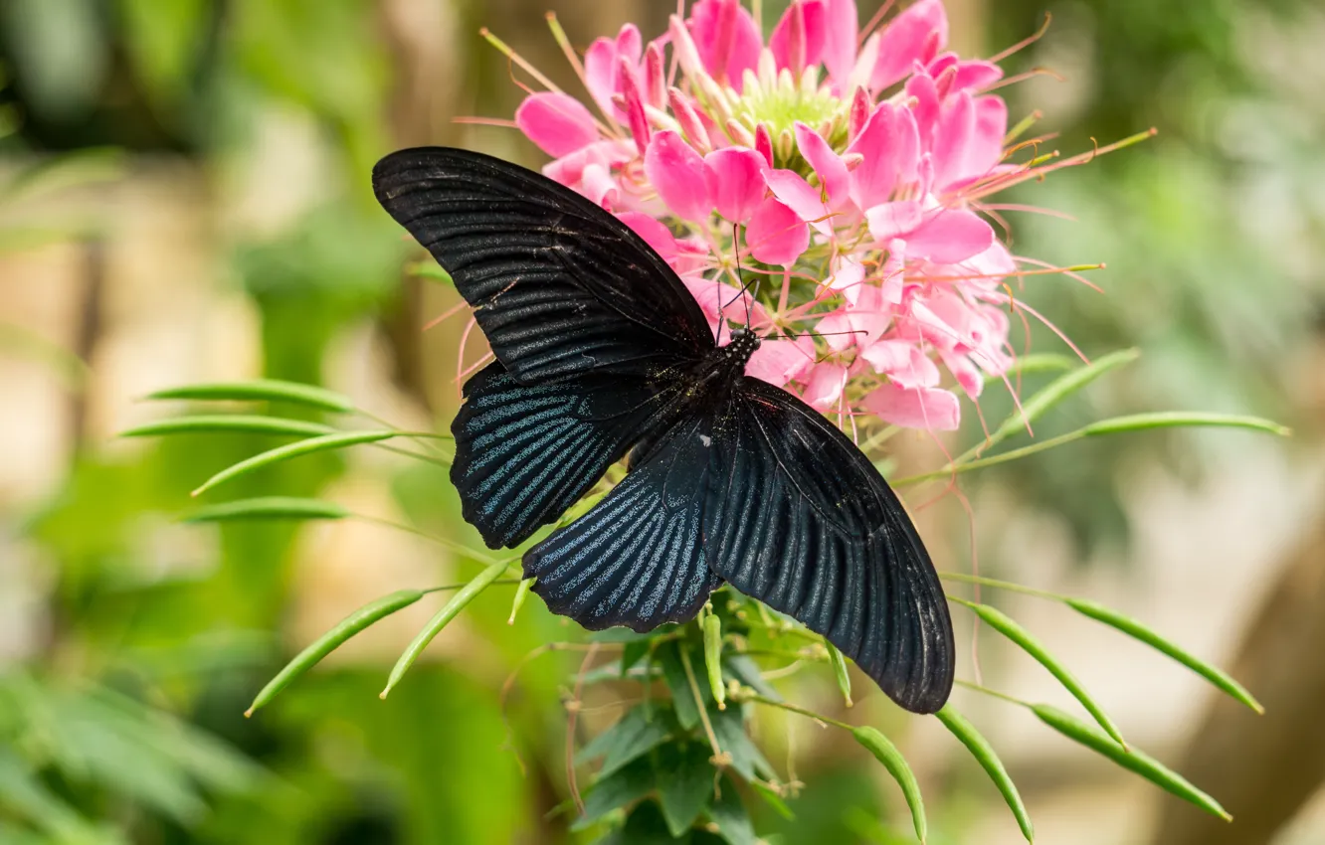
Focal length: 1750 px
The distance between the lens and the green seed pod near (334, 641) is 0.262 meters.
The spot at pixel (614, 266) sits 0.285 meters from the camera.
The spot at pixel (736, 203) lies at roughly 0.285 meters from the camera.
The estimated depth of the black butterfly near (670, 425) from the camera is 0.296 meters.
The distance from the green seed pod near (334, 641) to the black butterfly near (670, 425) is 0.069 meters.
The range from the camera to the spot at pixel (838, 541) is 0.272 meters.
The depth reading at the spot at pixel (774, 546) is 0.274 meters.
